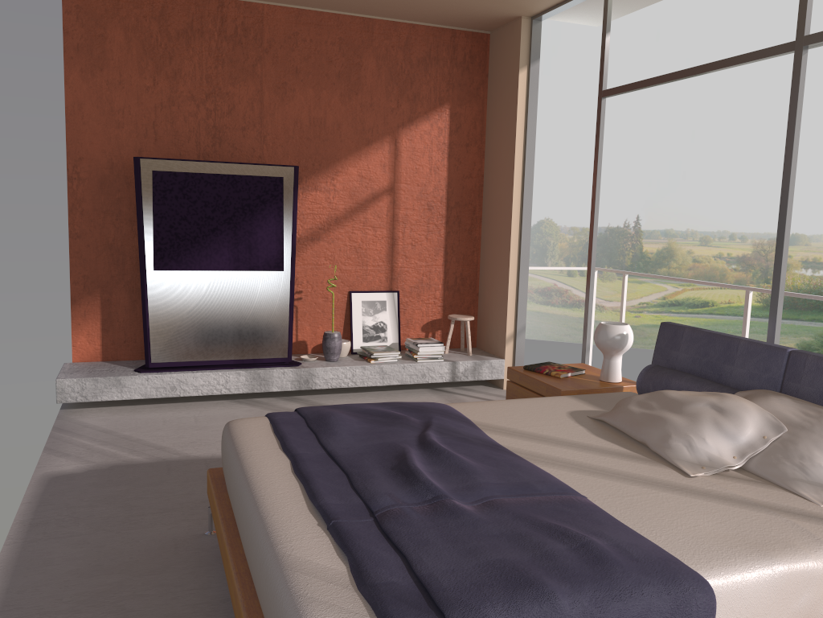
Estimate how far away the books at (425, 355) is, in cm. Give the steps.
Edge pixels: (408, 353), (443, 357)
Actual size ≈ 30.2 cm
Size in pixels = √((443 − 408)² + (357 − 353)²) = 35 px
Focal length ≈ 710 px
Depth = focal length × actual size / size in pixels = 710 × 30.2 / 35 = 612.6 cm
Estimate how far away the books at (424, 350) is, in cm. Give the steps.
Edge pixels: (407, 350), (444, 350)
Actual size ≈ 31.9 cm
Size in pixels = 444 − 407 = 37 px
Depth = focal length × actual size / size in pixels = 710 × 31.9 / 37 = 612.1 cm
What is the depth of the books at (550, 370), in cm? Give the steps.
Edge pixels: (527, 364), (581, 374)
Actual size ≈ 34.3 cm
Size in pixels = √((581 − 527)² + (374 − 364)²) = 55 px
Depth = focal length × actual size / size in pixels = 710 × 34.3 / 55 = 442.8 cm
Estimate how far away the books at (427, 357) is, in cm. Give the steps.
Edge pixels: (406, 354), (443, 357)
Actual size ≈ 32.7 cm
Size in pixels = √((443 − 406)² + (357 − 354)²) = 37 px
Depth = focal length × actual size / size in pixels = 710 × 32.7 / 37 = 627.5 cm
